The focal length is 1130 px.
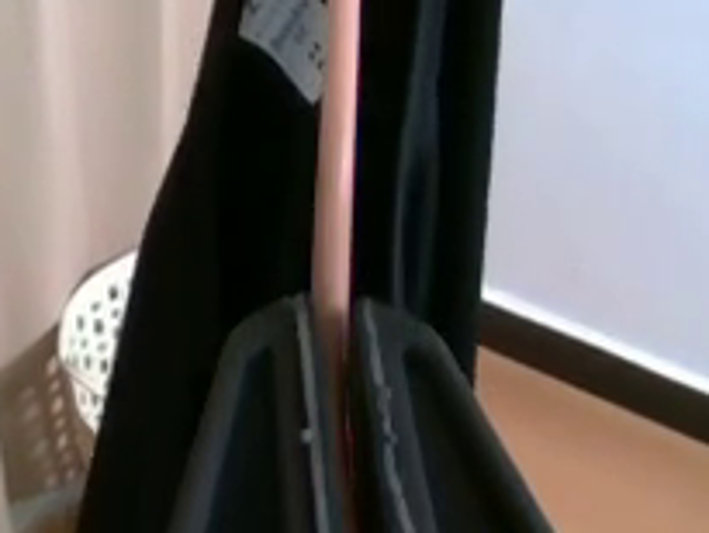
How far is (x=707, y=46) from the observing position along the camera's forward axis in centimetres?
147.9

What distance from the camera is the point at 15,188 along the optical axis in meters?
1.168

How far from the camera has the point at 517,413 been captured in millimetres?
1787

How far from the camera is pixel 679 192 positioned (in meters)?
1.596

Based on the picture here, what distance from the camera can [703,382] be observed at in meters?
1.731

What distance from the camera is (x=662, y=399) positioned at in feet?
5.798

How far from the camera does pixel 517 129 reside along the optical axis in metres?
1.666

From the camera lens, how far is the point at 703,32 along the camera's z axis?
147.5 cm

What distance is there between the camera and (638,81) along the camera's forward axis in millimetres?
1548
